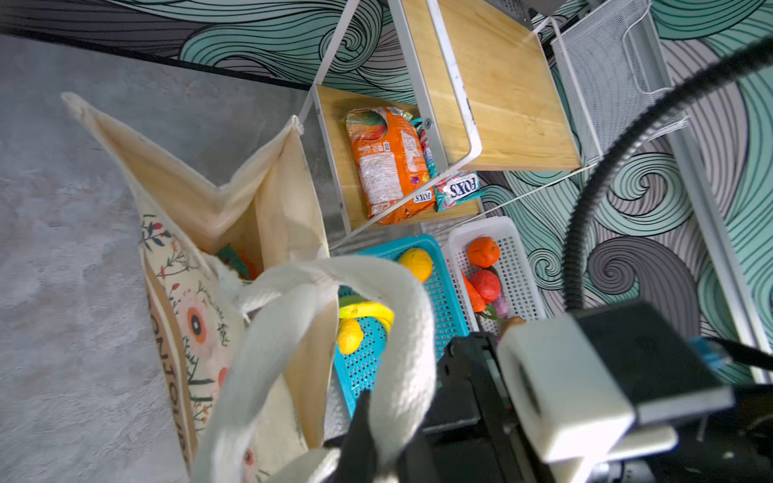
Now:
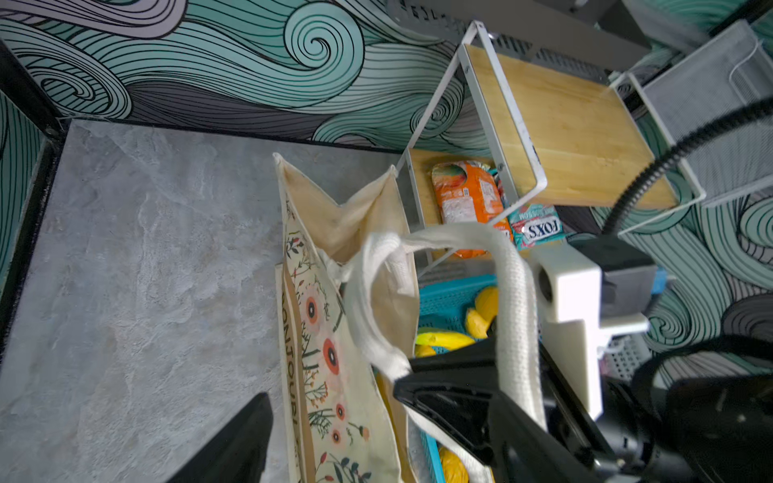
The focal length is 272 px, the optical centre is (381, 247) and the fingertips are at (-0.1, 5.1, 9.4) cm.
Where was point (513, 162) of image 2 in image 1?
[443, 117]
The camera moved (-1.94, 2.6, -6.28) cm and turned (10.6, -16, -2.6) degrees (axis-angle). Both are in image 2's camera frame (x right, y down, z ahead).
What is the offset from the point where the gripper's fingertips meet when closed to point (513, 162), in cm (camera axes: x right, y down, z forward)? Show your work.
In image 1: (443, 117)
Lens distortion: small
With the camera's turn undone = (443, 117) rotated by (-10.6, 16, 2.6) degrees = (528, 169)
Shift in x = 528 − 513 = 15 px
Pixels from centre = 528 − 381 = 147 px
Depth = (focal length × move right − pixels from centre × move ahead) / shift = (272 × (-1.94) − 147 × (-6.28)) / 15 = (-527.68 − (-923.16)) / 15 = 395.48 / 15 = 26.4 cm
Right of the camera ≈ 12.9 cm
Down from the camera ≈ -7.7 cm
Offset = (right, down, depth) − fingertips = (12.9, -7.7, 26.4) − (-0.1, 5.1, 9.4) = (13.0, -12.8, 17.0) cm
Would closing now pinch that exact spot? no
